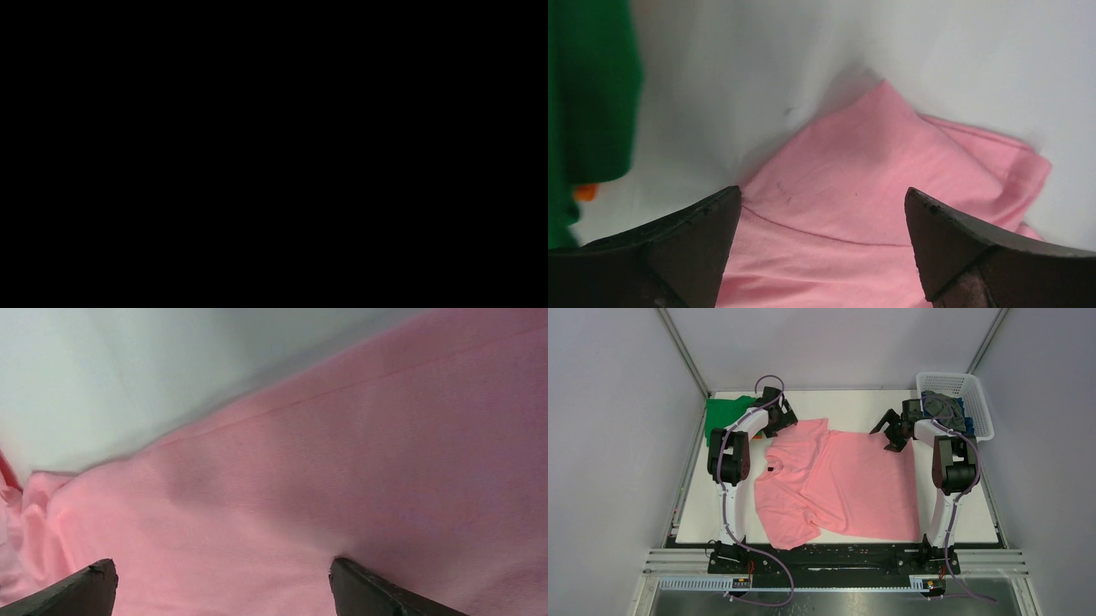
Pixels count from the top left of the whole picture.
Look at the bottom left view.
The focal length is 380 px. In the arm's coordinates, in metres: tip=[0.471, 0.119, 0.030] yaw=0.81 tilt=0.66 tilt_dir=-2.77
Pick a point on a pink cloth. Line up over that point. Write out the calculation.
Pink cloth: pixel (343, 469)
Where the gripper would land: (256, 532)
Error right in the picture ≈ 0.032 m
Error up in the picture ≈ 0.040 m
Picture right, in the arm's axes = (cos(yaw), sin(yaw)) = (cos(0.81), sin(0.81)) = (0.689, 0.724)
Picture up, in the arm's axes = (-sin(yaw), cos(yaw)) = (-0.724, 0.689)
Move = error right × picture right + error up × picture up = 0.032 × (0.689, 0.724) + 0.040 × (-0.724, 0.689) = (-0.007, 0.051) m
Target = tip + move = (0.471, 0.119) + (-0.007, 0.051) = (0.464, 0.170) m
Length of the move = √((-0.007)² + 0.051²) = 0.051 m
Lined up already (within 0.02 m)? 0.051 ≥ 0.02, so no
